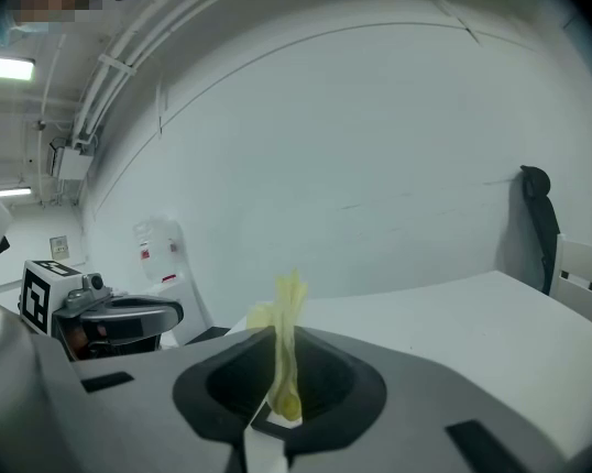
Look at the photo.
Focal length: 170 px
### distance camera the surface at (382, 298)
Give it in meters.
Roughly 0.459 m

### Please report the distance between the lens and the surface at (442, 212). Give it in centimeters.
Roughly 60.4 cm

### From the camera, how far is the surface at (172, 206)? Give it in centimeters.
Roughly 105.8 cm

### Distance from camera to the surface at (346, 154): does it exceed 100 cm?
No

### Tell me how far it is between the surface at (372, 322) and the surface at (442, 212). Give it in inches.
Roughly 24.2 in

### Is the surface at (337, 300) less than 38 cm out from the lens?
No

